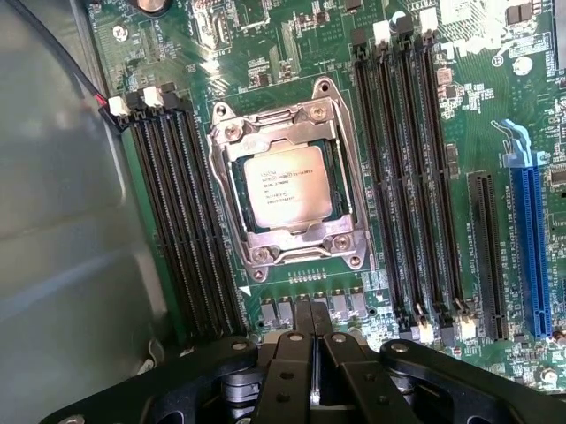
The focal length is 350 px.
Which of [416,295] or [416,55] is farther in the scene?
[416,295]

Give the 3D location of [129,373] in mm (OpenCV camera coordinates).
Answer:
(-83, 85, 186)

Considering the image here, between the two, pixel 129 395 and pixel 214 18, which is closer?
pixel 129 395

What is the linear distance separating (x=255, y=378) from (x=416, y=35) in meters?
0.156

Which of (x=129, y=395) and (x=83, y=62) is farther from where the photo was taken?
(x=83, y=62)

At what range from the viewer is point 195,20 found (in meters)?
0.184

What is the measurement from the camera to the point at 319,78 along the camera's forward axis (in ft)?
0.589

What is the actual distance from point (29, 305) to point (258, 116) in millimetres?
132

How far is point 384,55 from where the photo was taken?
0.164m

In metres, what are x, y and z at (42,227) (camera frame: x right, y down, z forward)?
(-0.100, 0.005, 0.144)

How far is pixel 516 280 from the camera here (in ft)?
0.608

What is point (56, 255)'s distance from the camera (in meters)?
0.149

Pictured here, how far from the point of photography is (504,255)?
184mm

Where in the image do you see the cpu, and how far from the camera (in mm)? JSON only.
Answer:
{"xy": [287, 184], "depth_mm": 185}

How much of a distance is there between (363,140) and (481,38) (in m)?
0.072

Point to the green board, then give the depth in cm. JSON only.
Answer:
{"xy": [264, 53], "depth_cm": 18.1}

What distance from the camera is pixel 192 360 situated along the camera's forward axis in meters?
0.095

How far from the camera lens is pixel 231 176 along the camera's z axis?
191mm

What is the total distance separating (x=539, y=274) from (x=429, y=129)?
0.300 ft
